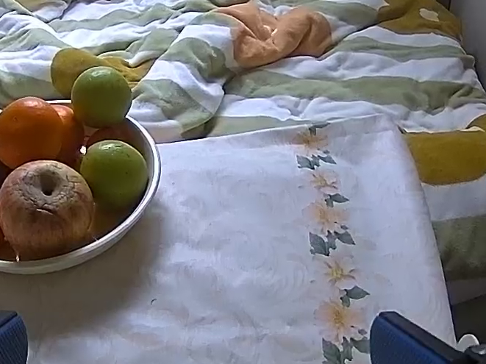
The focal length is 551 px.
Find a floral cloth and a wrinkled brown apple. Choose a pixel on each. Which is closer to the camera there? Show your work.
Floral cloth: at (260, 250), depth: about 41.3 cm
Wrinkled brown apple: at (45, 208), depth: about 36.1 cm
Depths: 36.1 < 41.3
Closer: wrinkled brown apple
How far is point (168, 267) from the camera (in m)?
0.402
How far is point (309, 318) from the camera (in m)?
0.368
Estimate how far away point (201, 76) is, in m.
0.860
